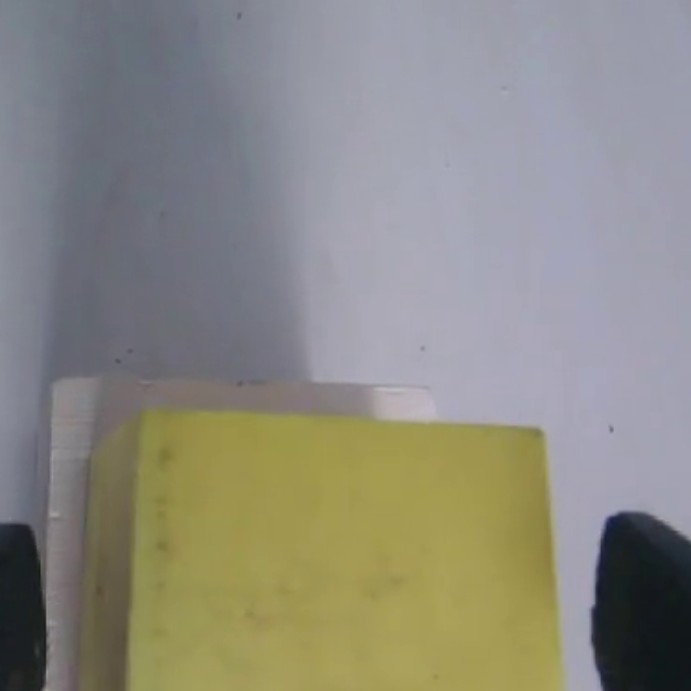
What left/right and up/down correction puts the bright yellow cube @ [321, 610] dead ahead of the jaws, in cm? Leave out the unit. Count right and down as positive. -> [0.0, 0.2]
